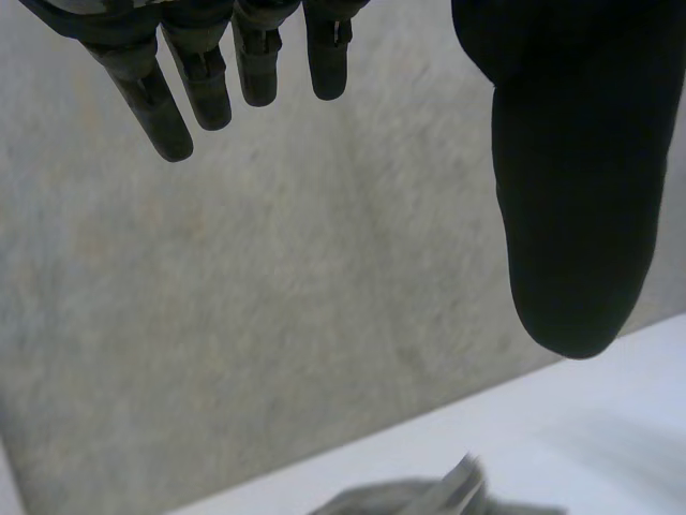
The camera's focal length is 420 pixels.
**between pixel 461,75 and pixel 447,449 which is further from camera
Tell me briefly.**
Of pixel 461,75 and pixel 447,449, the more remote from the camera is pixel 461,75.

**Report the depth value at pixel 316,346. Tell me briefly.**
The z-distance from the camera to pixel 316,346 is 0.670 meters.

**How far does pixel 316,346 sit from pixel 447,449? Tell me briefly.**
A string stretched from pixel 447,449 to pixel 316,346 would measure 0.242 meters.

**Give me the depth of pixel 209,381. Tell me briefly.**
Measured from the camera, pixel 209,381 is 0.634 meters away.

**Range to pixel 88,424? Tell me briefly.**
The camera is separated from pixel 88,424 by 0.598 meters.

**Estimate depth: pixel 238,258. Tell me briefly.**
Pixel 238,258 is at a depth of 0.638 meters.

**What's the depth to pixel 207,289? Tell me briefly.**
The range from the camera to pixel 207,289 is 0.629 meters.

